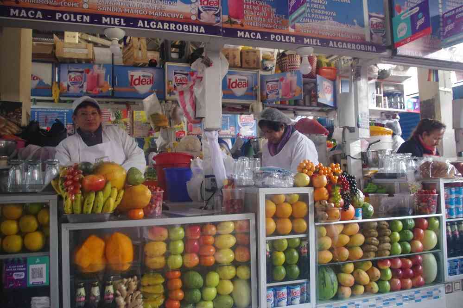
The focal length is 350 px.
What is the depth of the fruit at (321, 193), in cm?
208.0
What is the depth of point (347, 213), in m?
2.01
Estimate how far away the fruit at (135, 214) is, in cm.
169.2
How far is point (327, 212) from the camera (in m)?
1.98
